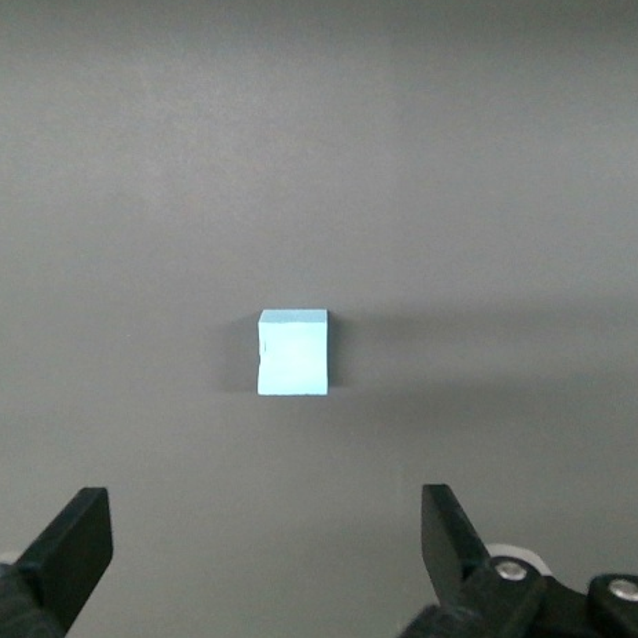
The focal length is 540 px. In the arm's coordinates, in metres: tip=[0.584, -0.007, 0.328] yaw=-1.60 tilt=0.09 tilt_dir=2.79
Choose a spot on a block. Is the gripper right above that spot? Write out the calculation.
Block: pixel (292, 334)
Where the gripper would land: (299, 337)
Gap right in the picture ~ -0.005 m
Gap up in the picture ~ 0.003 m
Picture right, in the arm's axes = (cos(yaw), sin(yaw)) = (cos(-1.60), sin(-1.60)) = (-0.029, -1.000)
Picture up, in the arm's axes = (-sin(yaw), cos(yaw)) = (1.000, -0.029)
Move = gap right * picture right + gap up * picture up = -0.005 * (-0.029, -1.000) + 0.003 * (1.000, -0.029) = (0.003, 0.005) m
New position = tip + move = (0.584, -0.007) + (0.003, 0.005) = (0.587, -0.002) m
Distance to move = sqrt(0.003**2 + 0.005**2) = 0.006 m
Lined up (within 0.02 m)? 0.006 < 0.02, so yes
